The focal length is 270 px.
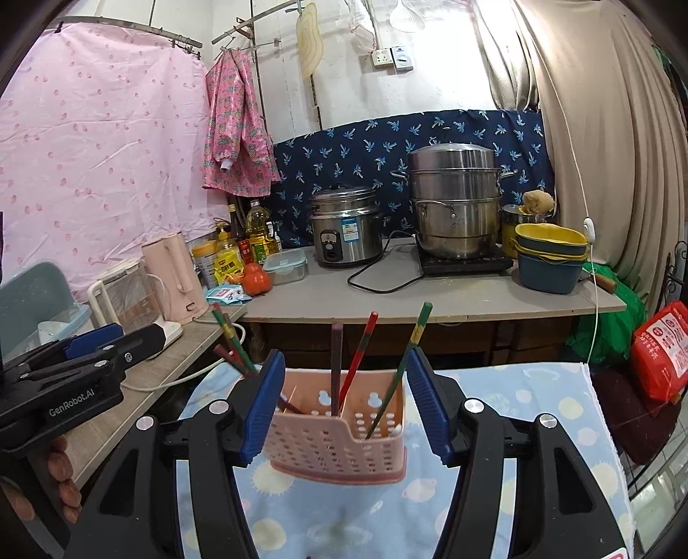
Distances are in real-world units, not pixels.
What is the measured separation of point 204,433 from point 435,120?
1115 millimetres

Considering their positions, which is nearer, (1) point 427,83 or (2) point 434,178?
(2) point 434,178

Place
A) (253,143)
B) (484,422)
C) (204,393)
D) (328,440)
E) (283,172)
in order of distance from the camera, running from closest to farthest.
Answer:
(484,422) → (328,440) → (204,393) → (253,143) → (283,172)

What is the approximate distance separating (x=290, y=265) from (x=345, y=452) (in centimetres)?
66.2

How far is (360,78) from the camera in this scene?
0.92 m

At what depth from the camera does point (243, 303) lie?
771 mm

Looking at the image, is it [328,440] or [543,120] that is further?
[543,120]

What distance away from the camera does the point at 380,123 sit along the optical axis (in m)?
0.90

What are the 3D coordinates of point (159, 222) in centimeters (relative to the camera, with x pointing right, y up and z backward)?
(-67.4, 24.0, -77.0)

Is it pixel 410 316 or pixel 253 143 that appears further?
pixel 253 143

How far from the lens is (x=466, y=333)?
67.5cm

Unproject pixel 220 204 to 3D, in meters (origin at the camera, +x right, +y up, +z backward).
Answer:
(-0.548, 0.371, -1.038)

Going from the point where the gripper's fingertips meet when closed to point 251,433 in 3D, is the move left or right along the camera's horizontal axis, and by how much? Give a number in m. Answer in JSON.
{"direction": "left", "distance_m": 0.030}

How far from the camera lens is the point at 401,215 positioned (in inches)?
42.46

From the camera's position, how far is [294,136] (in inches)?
43.12

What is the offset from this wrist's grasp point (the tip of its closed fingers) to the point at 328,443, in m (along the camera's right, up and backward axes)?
(-0.019, -0.119, -0.108)

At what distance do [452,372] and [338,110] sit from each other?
1.13 metres

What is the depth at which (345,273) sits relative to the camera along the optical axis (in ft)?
2.85

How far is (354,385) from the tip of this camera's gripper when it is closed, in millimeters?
160

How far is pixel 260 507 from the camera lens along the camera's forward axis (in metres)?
0.24

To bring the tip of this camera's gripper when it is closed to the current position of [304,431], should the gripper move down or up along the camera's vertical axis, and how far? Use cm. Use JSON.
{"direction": "down", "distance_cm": 10.4}

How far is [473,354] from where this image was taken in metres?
0.75

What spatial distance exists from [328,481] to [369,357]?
1.701 ft

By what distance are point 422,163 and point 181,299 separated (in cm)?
74.5

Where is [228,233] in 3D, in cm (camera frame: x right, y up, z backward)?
(-42.8, 20.3, -89.0)

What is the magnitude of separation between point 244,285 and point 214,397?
1.337 feet

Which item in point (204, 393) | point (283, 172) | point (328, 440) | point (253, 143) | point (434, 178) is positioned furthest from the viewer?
point (283, 172)
